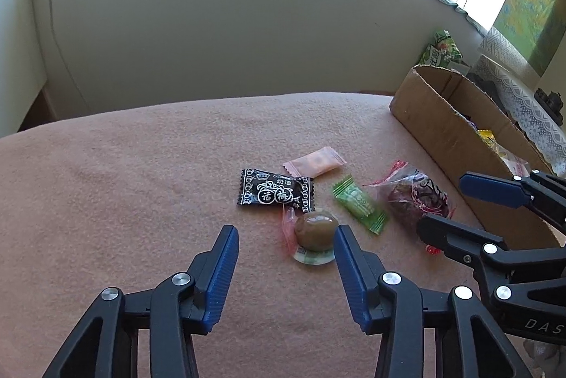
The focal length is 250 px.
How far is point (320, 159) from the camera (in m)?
0.20
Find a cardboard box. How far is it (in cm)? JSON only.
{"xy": [432, 101], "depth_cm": 20.9}
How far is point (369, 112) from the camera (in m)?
0.26
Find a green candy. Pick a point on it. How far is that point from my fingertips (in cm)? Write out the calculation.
Where the fingertips would meet: pixel (286, 231), depth ≈ 13.1 cm
Green candy: pixel (348, 194), depth ≈ 18.0 cm
Forward = object depth - fingertip depth = 18.0 - 13.1 = 4.9 cm
Right of the fingertips ≈ 4.6 cm
Down from the fingertips ≈ -1.4 cm
Distance = √(forward² + right² + down²) = √(4.9² + 4.6² + (-1.4)²) = 6.9 cm
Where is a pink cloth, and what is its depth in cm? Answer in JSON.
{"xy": [78, 207], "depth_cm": 12.4}
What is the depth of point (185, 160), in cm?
17.1
